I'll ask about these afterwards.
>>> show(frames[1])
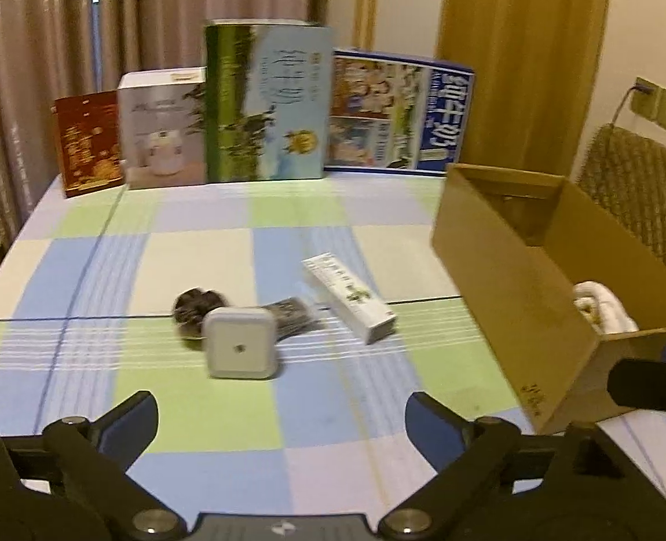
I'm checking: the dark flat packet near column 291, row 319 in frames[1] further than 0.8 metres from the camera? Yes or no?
no
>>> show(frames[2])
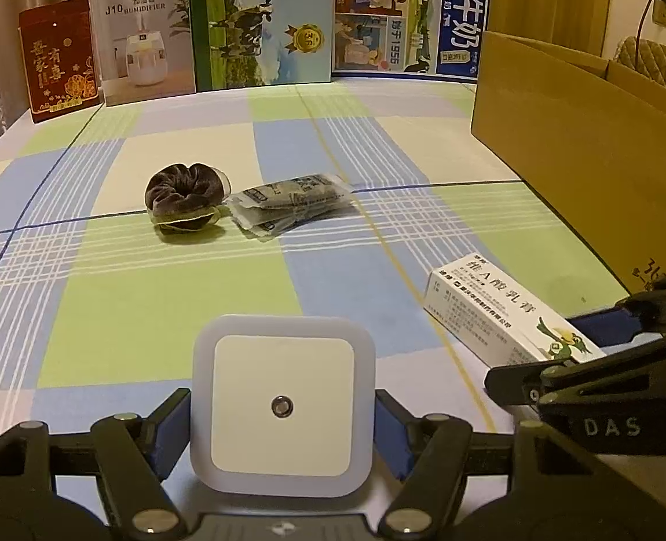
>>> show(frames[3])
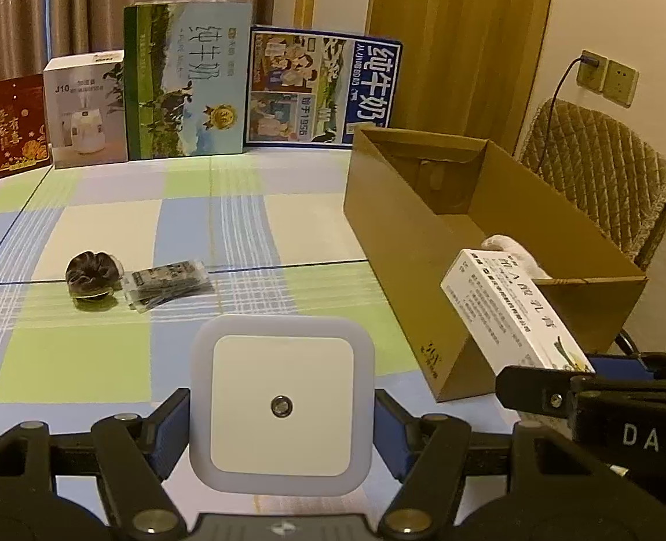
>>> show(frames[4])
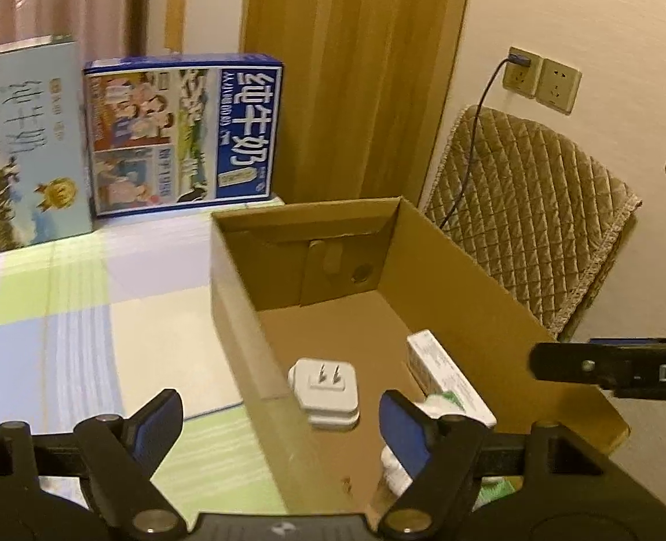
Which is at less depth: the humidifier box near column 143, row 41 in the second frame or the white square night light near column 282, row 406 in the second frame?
The white square night light, by the look of it.
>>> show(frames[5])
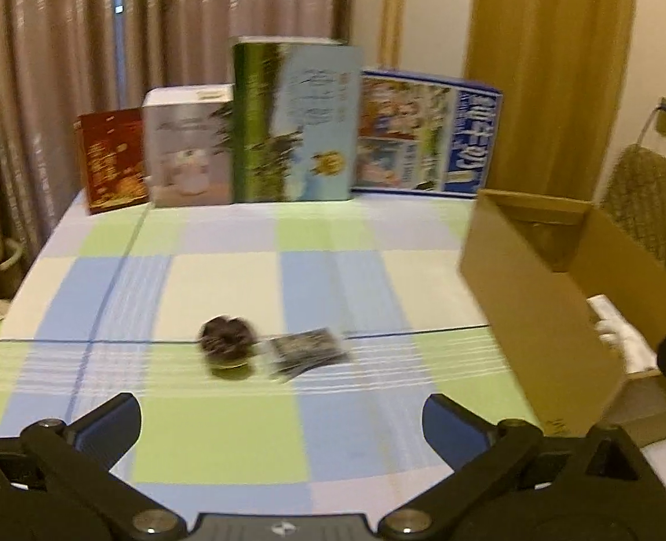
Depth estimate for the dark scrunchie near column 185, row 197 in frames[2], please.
Roughly 0.277 metres from the viewpoint.
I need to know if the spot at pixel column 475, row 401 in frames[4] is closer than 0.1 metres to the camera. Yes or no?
no
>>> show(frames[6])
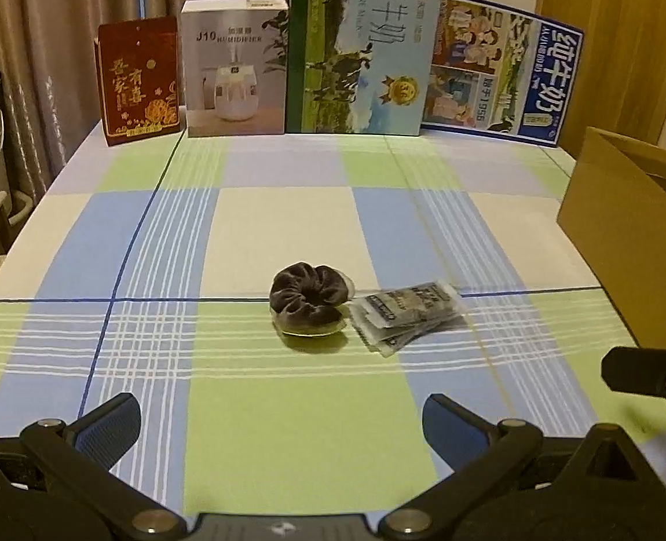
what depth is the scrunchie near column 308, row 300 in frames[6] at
I'd say 0.305 metres.
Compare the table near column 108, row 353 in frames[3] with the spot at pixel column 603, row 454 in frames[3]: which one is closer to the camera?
The spot at pixel column 603, row 454 in frames[3] sits closer.
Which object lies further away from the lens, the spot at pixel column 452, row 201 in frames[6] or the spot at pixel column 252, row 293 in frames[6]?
I think the spot at pixel column 452, row 201 in frames[6].
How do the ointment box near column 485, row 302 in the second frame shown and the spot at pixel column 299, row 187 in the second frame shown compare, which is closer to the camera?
The closer one is the ointment box near column 485, row 302 in the second frame shown.
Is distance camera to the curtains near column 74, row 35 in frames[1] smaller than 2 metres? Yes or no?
yes
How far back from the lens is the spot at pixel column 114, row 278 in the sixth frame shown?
That's 0.330 metres.
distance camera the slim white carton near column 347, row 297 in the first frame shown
I'd estimate 0.463 metres.
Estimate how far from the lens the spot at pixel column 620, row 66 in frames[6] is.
It's roughly 0.708 metres from the lens.
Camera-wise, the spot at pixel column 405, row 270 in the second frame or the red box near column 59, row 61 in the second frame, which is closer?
I'd say the spot at pixel column 405, row 270 in the second frame.
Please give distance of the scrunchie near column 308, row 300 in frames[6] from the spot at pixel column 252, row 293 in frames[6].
They're about 0.056 metres apart.
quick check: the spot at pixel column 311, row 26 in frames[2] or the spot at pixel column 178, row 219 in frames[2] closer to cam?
The spot at pixel column 178, row 219 in frames[2] is in front.
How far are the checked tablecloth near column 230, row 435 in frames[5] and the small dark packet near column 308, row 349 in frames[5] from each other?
0.118 metres
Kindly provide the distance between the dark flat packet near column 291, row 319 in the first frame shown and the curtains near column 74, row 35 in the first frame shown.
Estimated: 1.402 metres.
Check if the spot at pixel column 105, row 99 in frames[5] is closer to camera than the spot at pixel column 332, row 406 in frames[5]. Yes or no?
no
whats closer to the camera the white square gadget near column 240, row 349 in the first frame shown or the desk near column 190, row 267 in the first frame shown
I'd say the white square gadget.
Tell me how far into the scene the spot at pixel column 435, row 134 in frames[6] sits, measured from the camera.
Roughly 0.640 metres from the viewpoint.
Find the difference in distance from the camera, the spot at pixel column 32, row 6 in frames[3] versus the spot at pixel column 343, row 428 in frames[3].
Around 0.872 metres deeper.
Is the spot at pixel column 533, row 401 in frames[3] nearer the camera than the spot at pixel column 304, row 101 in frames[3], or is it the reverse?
It looks like the spot at pixel column 533, row 401 in frames[3] is nearer.
